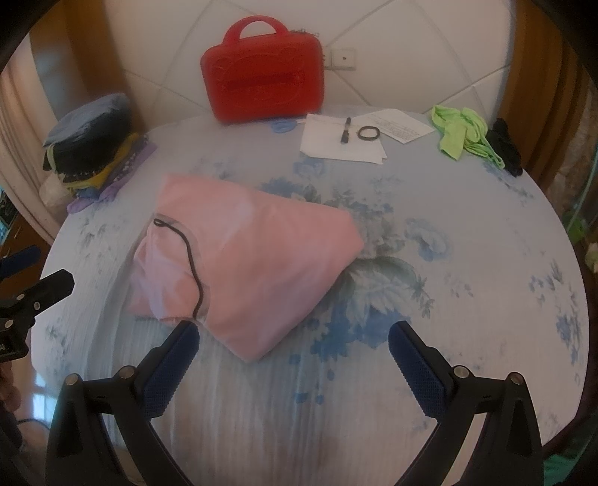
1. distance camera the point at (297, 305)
About 244mm
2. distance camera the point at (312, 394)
About 205mm
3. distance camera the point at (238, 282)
About 253mm
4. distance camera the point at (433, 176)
About 372mm
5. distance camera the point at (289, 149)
About 441mm
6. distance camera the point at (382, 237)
About 303mm
